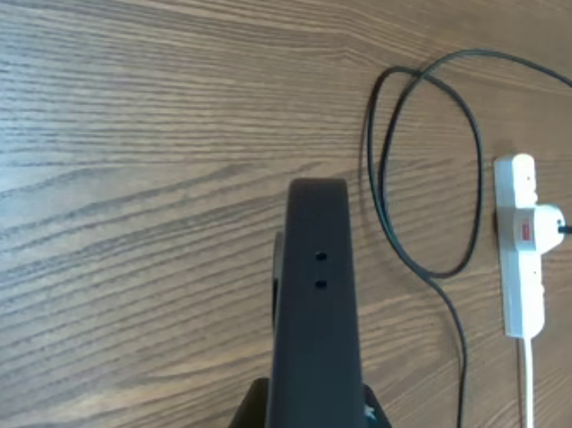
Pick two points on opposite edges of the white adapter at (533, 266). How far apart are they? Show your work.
Real span ~ 20.4 cm
Edge pixels: (526, 155), (538, 331)
Span in pixels = sqrt((538 - 526)**2 + (331 - 155)**2) = 176 px
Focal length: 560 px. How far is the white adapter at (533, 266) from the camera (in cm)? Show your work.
Distance = focal length * real span / span in pixels = 560 * 20.4 / 176 = 64.9 cm
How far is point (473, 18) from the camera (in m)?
0.601
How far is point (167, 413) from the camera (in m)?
0.330
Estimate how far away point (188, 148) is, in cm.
34.5
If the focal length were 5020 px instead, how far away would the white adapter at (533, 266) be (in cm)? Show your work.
Distance = focal length * real span / span in pixels = 5020 * 20.4 / 176 = 581.9 cm
